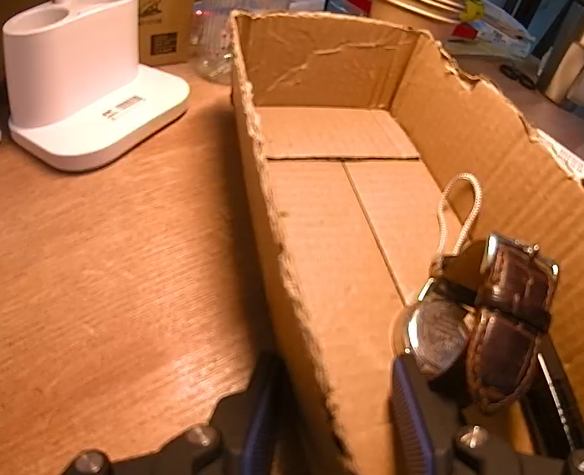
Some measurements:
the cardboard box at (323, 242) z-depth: 17.0 centimeters
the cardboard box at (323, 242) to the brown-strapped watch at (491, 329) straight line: 9.7 centimeters
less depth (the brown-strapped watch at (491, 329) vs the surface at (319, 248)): The brown-strapped watch at (491, 329)
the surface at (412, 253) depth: 17.4 centimeters
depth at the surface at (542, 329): 8.1 centimeters
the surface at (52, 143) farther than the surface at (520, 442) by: 5.6 centimeters
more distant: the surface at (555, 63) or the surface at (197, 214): The surface at (555, 63)
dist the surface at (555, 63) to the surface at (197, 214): 50.7 centimeters
